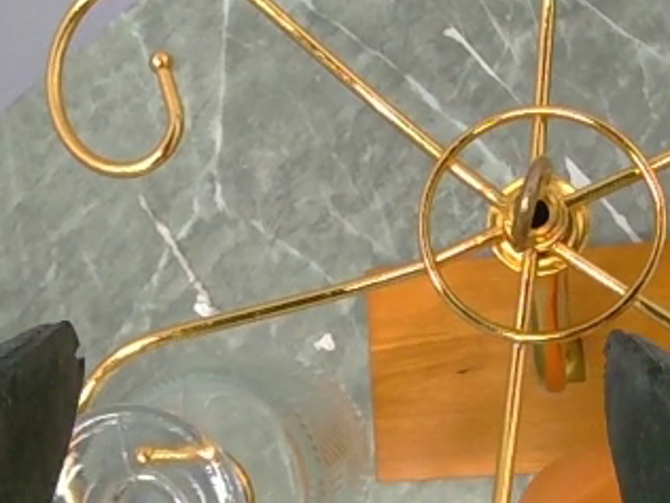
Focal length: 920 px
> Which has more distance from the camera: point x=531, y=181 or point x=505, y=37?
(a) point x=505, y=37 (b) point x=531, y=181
(a) point x=505, y=37
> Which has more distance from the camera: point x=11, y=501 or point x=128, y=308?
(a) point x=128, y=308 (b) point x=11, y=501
(a) point x=128, y=308
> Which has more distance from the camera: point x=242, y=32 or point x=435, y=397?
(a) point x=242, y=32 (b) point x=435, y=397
(a) point x=242, y=32
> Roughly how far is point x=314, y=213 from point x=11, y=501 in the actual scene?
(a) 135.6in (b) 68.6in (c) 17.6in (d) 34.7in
(c) 17.6in
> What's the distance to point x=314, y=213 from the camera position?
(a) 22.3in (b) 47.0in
(a) 22.3in
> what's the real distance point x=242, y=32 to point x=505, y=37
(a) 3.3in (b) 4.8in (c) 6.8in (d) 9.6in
(c) 6.8in
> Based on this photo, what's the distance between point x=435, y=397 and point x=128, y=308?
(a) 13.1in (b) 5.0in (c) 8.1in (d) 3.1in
(c) 8.1in
